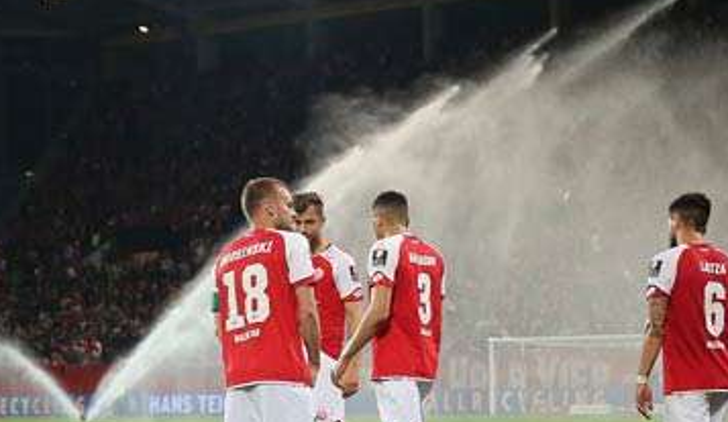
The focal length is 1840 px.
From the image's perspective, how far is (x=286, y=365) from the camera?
947cm

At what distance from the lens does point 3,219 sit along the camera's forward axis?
6269cm

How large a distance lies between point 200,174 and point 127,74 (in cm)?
879

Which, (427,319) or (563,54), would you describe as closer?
(427,319)

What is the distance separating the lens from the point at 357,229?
149ft

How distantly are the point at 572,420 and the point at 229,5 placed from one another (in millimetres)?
27148

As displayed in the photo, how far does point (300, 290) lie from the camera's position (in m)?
9.52

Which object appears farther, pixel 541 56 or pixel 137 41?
pixel 137 41

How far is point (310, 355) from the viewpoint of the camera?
9.43m

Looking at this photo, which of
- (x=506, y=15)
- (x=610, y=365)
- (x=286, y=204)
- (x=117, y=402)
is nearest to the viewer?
(x=286, y=204)

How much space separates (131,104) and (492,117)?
15891 millimetres

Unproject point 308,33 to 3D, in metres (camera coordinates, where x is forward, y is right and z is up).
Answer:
(58.87, -1.75, 5.64)

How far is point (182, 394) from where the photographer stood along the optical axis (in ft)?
147

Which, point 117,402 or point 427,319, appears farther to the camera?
point 117,402

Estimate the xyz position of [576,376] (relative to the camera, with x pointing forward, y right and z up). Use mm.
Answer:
(38269, 4419, -3440)

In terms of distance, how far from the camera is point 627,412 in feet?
122

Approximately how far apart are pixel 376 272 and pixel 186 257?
42291mm

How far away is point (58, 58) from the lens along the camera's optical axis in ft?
207

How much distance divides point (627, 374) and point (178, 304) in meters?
16.6

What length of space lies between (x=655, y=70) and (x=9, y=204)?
82.8 feet

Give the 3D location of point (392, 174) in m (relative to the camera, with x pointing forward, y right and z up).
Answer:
(48.42, 0.75, 0.96)

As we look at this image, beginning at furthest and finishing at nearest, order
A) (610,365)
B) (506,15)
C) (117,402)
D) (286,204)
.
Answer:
(506,15) → (117,402) → (610,365) → (286,204)

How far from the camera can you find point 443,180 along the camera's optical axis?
154 feet
